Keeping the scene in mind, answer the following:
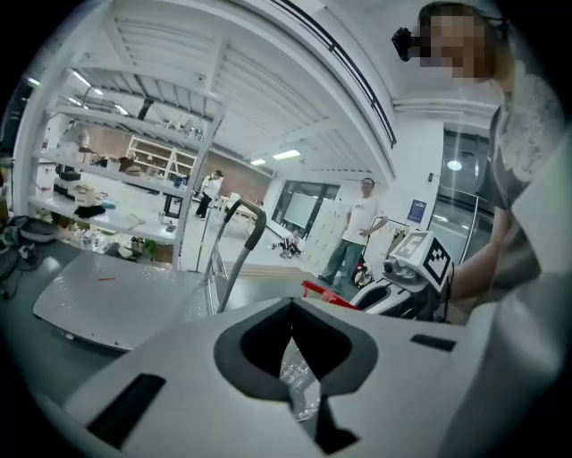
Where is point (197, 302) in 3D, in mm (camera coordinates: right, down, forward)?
(-560, 446, 686)

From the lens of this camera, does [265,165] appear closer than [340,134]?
No

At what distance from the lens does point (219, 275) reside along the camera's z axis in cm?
61.2

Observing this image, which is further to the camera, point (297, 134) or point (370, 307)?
point (297, 134)

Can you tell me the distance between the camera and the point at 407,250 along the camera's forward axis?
0.551ft

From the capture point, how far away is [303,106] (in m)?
1.74

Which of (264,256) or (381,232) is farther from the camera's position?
(264,256)

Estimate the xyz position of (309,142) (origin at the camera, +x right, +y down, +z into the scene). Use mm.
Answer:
(503, -2090, 2842)

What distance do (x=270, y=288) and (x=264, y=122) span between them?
3316 mm

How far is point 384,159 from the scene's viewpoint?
211.6cm

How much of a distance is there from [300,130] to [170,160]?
16.512 ft

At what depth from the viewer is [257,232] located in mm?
479

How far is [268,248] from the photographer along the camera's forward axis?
3.67 metres

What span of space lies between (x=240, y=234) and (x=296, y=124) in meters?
3.11

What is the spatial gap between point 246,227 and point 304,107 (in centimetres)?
396.5

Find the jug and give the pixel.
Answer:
(299, 386)

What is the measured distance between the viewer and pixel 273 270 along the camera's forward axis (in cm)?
221.9

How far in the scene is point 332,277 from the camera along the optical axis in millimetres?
2120
